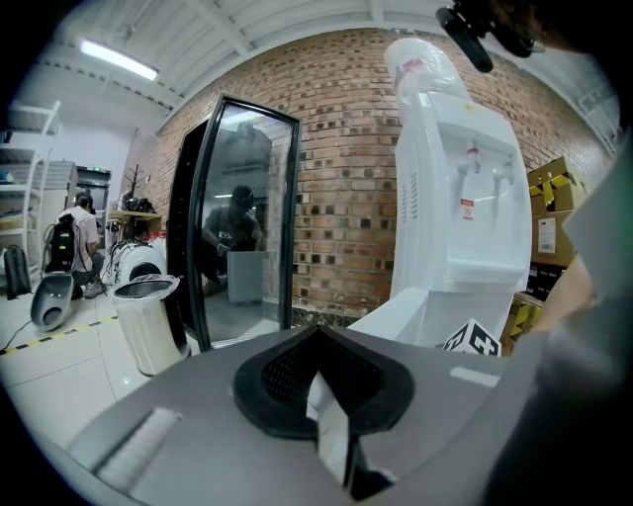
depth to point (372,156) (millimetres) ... 612
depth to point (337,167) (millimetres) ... 667
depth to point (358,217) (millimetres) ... 657
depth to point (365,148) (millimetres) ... 617
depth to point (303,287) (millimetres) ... 762
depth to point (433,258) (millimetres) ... 225
